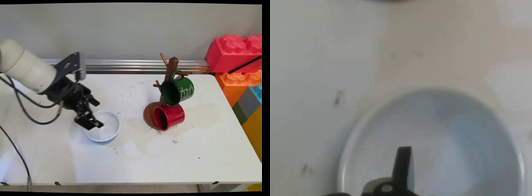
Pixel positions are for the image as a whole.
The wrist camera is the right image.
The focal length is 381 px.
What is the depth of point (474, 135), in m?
0.37
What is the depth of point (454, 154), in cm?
36.5
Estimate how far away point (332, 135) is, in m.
0.37
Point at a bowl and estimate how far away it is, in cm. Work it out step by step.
Location: (443, 133)
Edge pixels: (351, 134), (522, 165)
Span in pixels = sqrt((522 - 351)^2 + (165 - 134)^2) = 174 px
Real span ≈ 16.3 cm
Distance from the camera = focal length * real span / span in pixels = 381 * 16.3 / 174 = 35.7 cm
